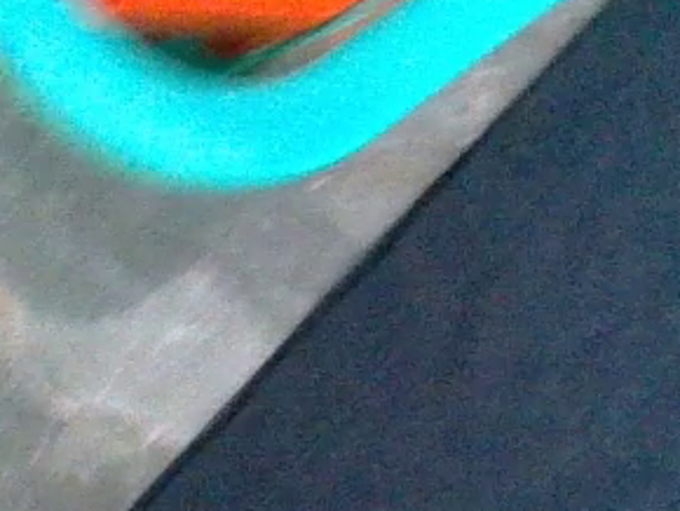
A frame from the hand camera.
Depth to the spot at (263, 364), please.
Estimated at 226mm.
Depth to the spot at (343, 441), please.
Estimated at 228mm.
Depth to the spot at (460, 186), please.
Estimated at 251mm.
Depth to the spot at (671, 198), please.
Estimated at 275mm.
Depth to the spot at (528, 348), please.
Estimated at 251mm.
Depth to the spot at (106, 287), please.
Estimated at 215mm.
